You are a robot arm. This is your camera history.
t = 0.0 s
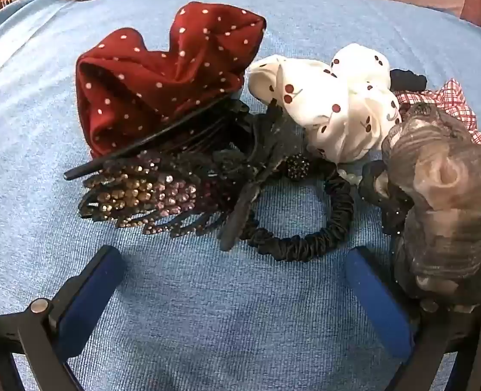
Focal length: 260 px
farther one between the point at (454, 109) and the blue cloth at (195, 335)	point at (454, 109)
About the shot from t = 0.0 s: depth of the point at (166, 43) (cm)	20
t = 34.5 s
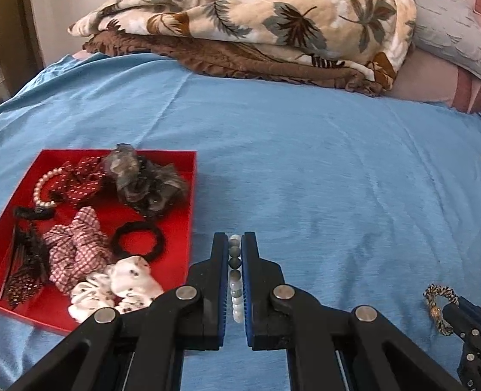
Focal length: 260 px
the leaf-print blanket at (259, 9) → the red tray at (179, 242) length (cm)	50
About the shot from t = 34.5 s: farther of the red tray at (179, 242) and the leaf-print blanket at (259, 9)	leaf-print blanket
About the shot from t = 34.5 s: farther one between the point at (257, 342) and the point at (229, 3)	point at (229, 3)
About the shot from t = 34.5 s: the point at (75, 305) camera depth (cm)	18
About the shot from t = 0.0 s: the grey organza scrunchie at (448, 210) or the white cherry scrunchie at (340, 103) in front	grey organza scrunchie
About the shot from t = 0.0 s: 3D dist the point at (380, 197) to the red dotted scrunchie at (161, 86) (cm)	9
